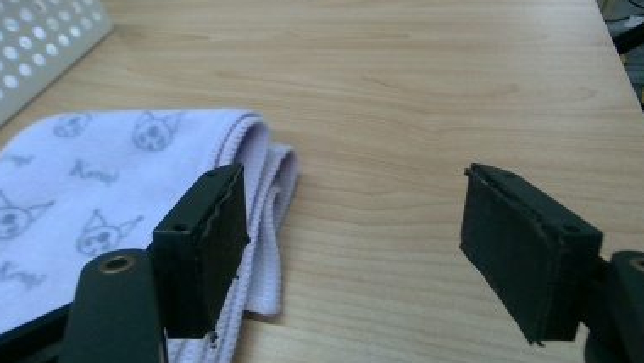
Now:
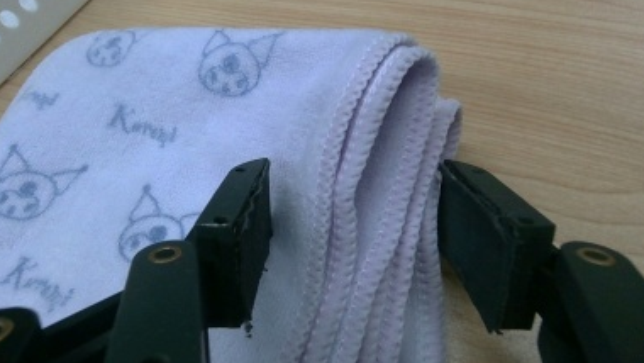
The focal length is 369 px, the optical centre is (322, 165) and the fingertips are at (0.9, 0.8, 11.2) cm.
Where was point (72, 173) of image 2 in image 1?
[42, 207]
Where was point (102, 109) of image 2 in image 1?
[65, 164]
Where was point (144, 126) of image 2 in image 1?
[96, 173]
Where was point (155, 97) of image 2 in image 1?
[103, 154]
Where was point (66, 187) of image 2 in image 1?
[38, 216]
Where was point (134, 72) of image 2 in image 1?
[89, 139]
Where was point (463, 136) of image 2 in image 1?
[302, 169]
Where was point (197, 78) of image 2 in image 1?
[132, 141]
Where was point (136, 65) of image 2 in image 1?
[90, 135]
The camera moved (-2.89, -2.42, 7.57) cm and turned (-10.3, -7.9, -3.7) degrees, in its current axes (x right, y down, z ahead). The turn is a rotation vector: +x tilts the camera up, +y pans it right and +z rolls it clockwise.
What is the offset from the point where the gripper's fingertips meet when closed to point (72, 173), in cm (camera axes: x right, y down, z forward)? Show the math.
In image 1: (42, 207)
Lens distortion: small
Corrected for the turn = (42, 207) rotated by (10.3, 7.9, 3.7) degrees = (115, 125)
Disparity in y = 125 − 173 = -48 px
Pixels from centre = 125 − 165 = -40 px
Depth = (focal length × move down − pixels from centre × move ahead) ÷ disparity = (369 × (-2.42) − (-40) × 7.57) ÷ (-48) = (-892.98 − (-302.8)) ÷ (-48) = -590.18 ÷ (-48) = 12.3 cm
Right of the camera = (x − centre x) × depth ÷ focal length = (72 − 322) × 12.3 ÷ 369 = -8.3 cm
Down from the camera = (y − centre y) × depth ÷ focal length = (173 − 165) × 12.3 ÷ 369 = 0.3 cm
From the fingertips = (right, down, depth) − fingertips = (-8.3, 0.3, 12.3) − (0.9, 0.8, 11.2) = (-9.2, -0.5, 1.1) cm
If I closed now, would that point be between the fingertips? no
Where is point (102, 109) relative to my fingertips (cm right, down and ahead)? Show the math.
In image 1: (65, 164)
Lens distortion: small, but the point shifts too little to triangulate reliably
Depth by eye ≈ 12.6 cm
Right of the camera = (x − centre x) × depth ÷ focal length = (102 − 322) × 12.6 ÷ 369 = -7.5 cm
Down from the camera = (y − centre y) × depth ÷ focal length = (109 − 165) × 12.6 ÷ 369 = -1.9 cm
From the fingertips = (right, down, depth) − fingertips = (-7.5, -1.9, 12.6) − (0.9, 0.8, 11.2) = (-8.4, -2.7, 1.4) cm
If I closed now, would that point be between the fingertips? no
